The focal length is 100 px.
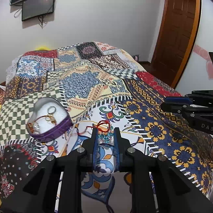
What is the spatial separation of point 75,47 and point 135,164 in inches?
30.79

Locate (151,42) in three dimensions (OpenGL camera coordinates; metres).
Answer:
(0.942, 1.339, -1.631)

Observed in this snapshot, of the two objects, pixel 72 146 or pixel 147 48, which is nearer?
pixel 72 146

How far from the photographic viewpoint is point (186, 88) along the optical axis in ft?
2.968

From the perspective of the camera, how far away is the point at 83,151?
0.249 ft

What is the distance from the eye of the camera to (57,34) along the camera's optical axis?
905 millimetres

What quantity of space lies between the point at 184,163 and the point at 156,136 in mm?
71

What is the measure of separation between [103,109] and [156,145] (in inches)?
4.61

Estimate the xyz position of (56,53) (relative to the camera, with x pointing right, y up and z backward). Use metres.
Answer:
(-0.347, 0.365, -0.559)

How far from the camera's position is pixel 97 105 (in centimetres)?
20.3

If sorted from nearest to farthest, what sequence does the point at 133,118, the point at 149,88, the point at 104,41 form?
the point at 133,118 < the point at 149,88 < the point at 104,41

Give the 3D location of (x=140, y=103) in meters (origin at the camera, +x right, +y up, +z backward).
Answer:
(0.081, 0.008, -0.229)

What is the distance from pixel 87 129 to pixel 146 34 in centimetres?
206.8

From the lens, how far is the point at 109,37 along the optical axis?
125.7 centimetres

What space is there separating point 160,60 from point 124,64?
1623mm

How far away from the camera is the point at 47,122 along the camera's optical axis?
179 millimetres

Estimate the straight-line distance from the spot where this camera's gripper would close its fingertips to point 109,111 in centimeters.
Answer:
6.8

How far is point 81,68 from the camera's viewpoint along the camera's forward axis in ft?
1.159

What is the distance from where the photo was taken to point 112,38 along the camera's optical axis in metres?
1.297

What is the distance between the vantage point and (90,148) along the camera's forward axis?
0.082 m

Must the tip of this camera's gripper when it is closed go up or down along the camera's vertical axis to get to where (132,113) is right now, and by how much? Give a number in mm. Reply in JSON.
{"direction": "up", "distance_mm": 20}

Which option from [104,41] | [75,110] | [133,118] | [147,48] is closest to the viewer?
[133,118]

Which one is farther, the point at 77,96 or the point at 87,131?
the point at 77,96

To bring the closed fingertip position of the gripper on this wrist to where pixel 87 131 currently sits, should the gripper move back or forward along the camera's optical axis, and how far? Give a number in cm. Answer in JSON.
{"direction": "forward", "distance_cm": 3.1}

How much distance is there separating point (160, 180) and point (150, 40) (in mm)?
2238

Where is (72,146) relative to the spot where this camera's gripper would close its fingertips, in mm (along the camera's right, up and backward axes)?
(-58, -34, -24)

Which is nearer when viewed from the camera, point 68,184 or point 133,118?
point 68,184
